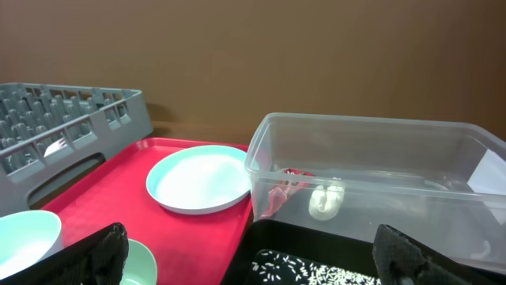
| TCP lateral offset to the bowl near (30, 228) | 271 millimetres to the left |
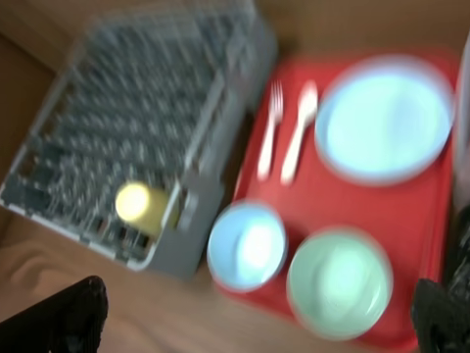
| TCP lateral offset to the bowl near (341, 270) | 107 millimetres to the right |
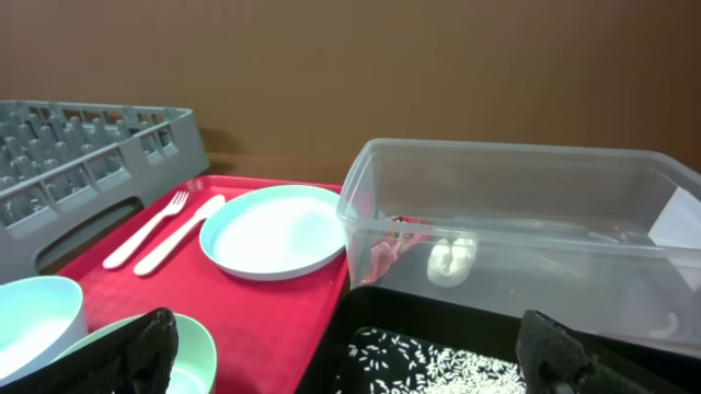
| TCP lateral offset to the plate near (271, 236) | 94 millimetres to the left |
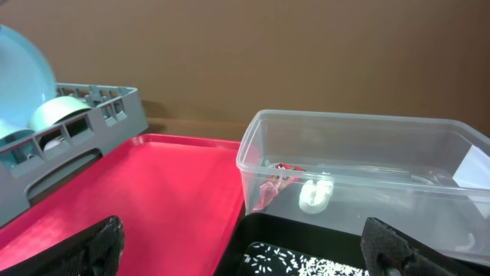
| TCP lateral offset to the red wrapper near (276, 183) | 38 millimetres to the right |
